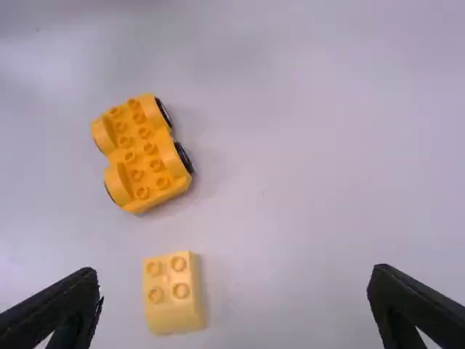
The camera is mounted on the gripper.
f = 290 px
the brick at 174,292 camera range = 6.6 inches
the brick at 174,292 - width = 1.4 inches
